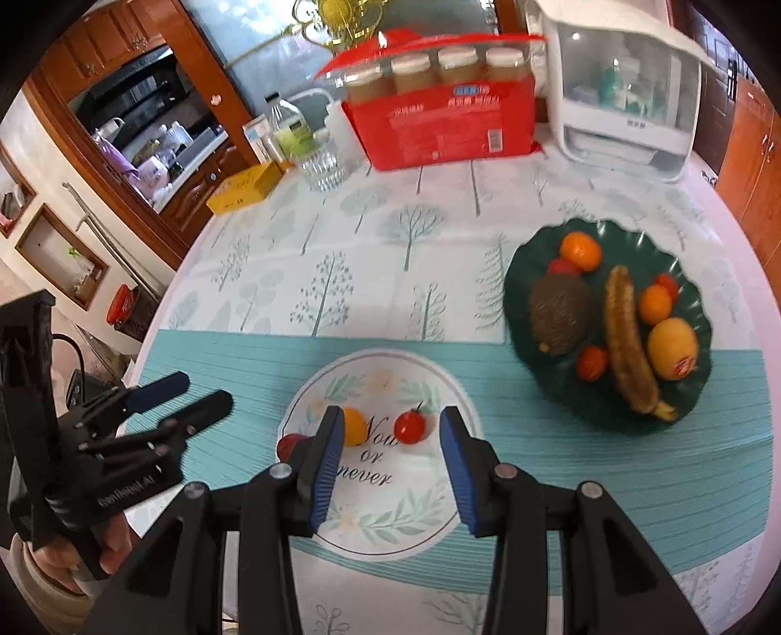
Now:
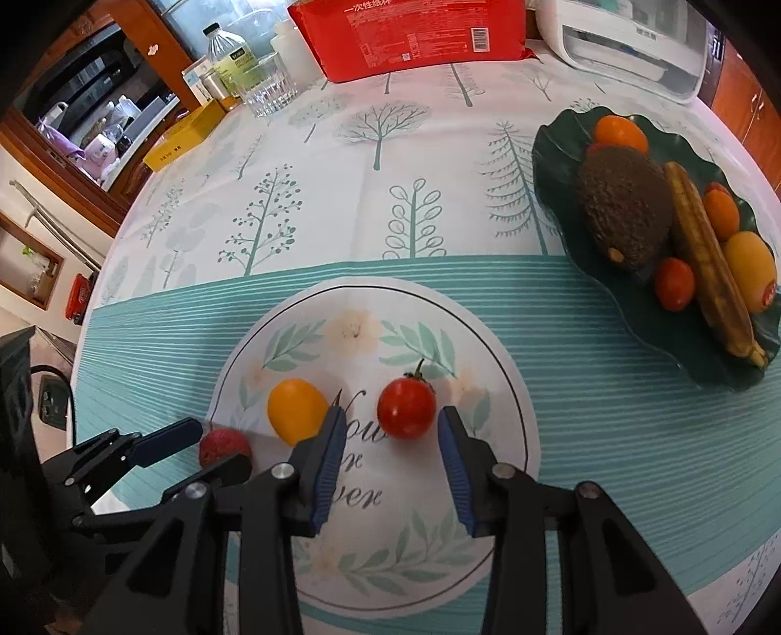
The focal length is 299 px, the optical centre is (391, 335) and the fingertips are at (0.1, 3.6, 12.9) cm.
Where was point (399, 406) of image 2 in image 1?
[406, 427]
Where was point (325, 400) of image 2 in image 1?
[364, 422]
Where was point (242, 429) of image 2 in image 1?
[307, 435]
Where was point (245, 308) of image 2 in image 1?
[312, 358]
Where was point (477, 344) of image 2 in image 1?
[455, 397]
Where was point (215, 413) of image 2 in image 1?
[286, 424]
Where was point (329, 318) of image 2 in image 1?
[369, 373]
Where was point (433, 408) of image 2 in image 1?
[425, 430]
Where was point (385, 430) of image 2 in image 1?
[397, 440]
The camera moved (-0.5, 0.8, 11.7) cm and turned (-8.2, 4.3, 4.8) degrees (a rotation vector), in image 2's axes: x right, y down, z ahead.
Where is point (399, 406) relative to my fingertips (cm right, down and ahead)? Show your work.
In image 1: (406, 427)
Lens distortion: too large to triangulate
Estimated depth ≈ 12.7 cm
Right of the camera = (x - centre x) * depth / focal length = (399 - 391) * 12.7 / 299 = 0.3 cm
Down from the camera = (y - centre y) * depth / focal length = (406 - 335) * 12.7 / 299 = 3.0 cm
From the fingertips = (right, down, depth) - fingertips = (0.3, 3.0, 12.7) - (0.1, 3.6, 12.9) = (0.2, -0.6, -0.2) cm
Between the fingers? yes
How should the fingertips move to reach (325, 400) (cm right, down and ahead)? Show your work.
In image 1: (364, 422)
Lens distortion: small
Without the rotation = (364, 422) rotated by (8.2, -4.3, -4.8) degrees = (348, 381)
Disparity in x = 348 - 325 = 23 px
Pixels from centre = 348 - 391 = -43 px
Depth = (focal length * move right - pixels from centre * move ahead) / disparity = (299 * (-0.5) - (-43) * 11.7) / 23 = (-149.5 - (-503.1)) / 23 = 353.6 / 23 = 15.4 cm
Right of the camera = (x - centre x) * depth / focal length = (325 - 391) * 15.4 / 299 = -3.4 cm
Down from the camera = (y - centre y) * depth / focal length = (400 - 335) * 15.4 / 299 = 3.3 cm
From the fingertips = (right, down, depth) - fingertips = (-3.4, 3.3, 15.4) - (0.1, 3.6, 12.9) = (-3.5, -0.3, 2.5) cm
Between the fingers? no
